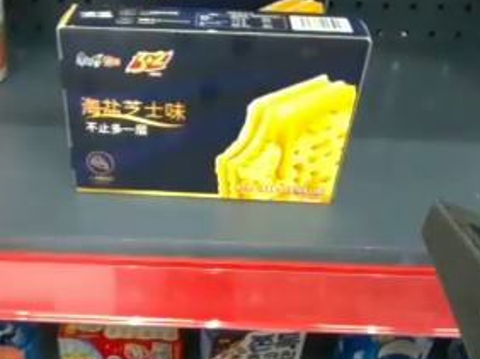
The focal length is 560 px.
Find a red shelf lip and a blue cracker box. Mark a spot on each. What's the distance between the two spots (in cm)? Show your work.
Red shelf lip: at (58, 288), depth ≈ 28.6 cm
Blue cracker box: at (210, 92), depth ≈ 27.4 cm
Difference in the image plane ≈ 12.4 cm
Depth difference = 28.6 − 27.4 = 1.2 cm
Total distance = √(difference in the image plane² + depth difference²) = √(12.4² + 1.2²) = 12.5 cm
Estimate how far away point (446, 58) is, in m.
0.463
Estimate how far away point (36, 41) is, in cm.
48.7
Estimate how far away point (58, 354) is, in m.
0.664
